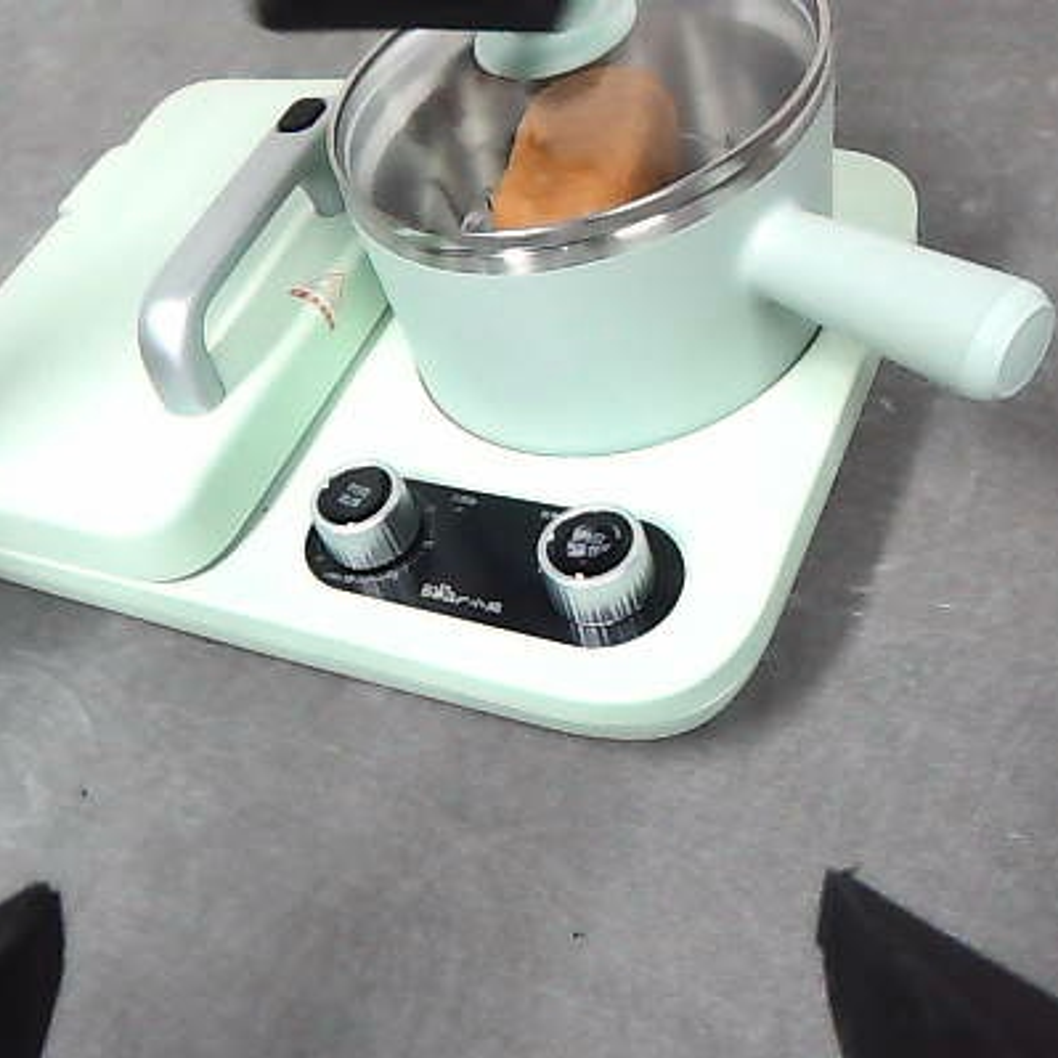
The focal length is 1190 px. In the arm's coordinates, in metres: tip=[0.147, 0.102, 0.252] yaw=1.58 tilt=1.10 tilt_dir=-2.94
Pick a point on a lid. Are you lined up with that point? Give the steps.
Lid: at (669, 59)
Going straight down, the gripper lands: below the picture
Error right in the picture ≈ 0.045 m
Error up in the picture ≈ 0.334 m
Picture right, in the arm's axes = (cos(yaw), sin(yaw)) = (cos(1.58), sin(1.58)) = (-0.009, 1.000)
Picture up, in the arm's axes = (-sin(yaw), cos(yaw)) = (-1.000, -0.009)
Move = error right * picture right + error up * picture up = 0.045 * (-0.009, 1.000) + 0.334 * (-1.000, -0.009) = (-0.334, 0.042) m
Goal = tip + move = (0.147, 0.102) + (-0.334, 0.042) = (-0.187, 0.144) m
Distance to move = sqrt((-0.334)^2 + 0.042^2) = 0.337 m
Lined up (within 0.02 m)? 0.337 >= 0.02, so no
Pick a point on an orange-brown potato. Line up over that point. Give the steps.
Orange-brown potato: at (597, 133)
Going straight down, the gripper lands: below the picture
Error right in the picture ≈ 0.019 m
Error up in the picture ≈ 0.300 m
Picture right, in the arm's axes = (cos(yaw), sin(yaw)) = (cos(1.58), sin(1.58)) = (-0.009, 1.000)
Picture up, in the arm's axes = (-sin(yaw), cos(yaw)) = (-1.000, -0.009)
Move = error right * picture right + error up * picture up = 0.019 * (-0.009, 1.000) + 0.300 * (-1.000, -0.009) = (-0.300, 0.016) m
Goal = tip + move = (0.147, 0.102) + (-0.300, 0.016) = (-0.153, 0.118) m
Distance to move = sqrt((-0.300)^2 + 0.016^2) = 0.300 m
Lined up already (within 0.02 m)? 0.300 >= 0.02, so no
